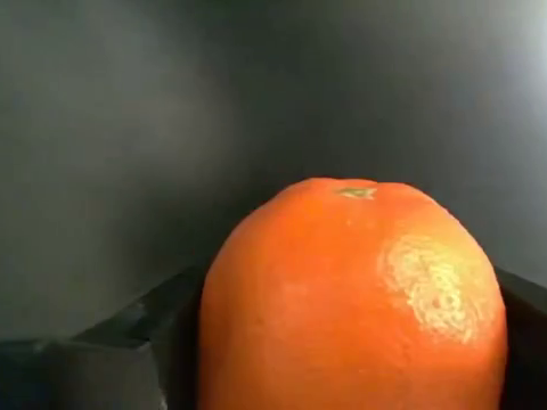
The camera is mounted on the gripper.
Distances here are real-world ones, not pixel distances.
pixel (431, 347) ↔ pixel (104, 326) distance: 0.057 m.
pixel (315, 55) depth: 0.150 m.
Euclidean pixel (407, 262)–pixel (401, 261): 0.001 m.
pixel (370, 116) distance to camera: 0.154 m.
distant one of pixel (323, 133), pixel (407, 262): Pixel (323, 133).
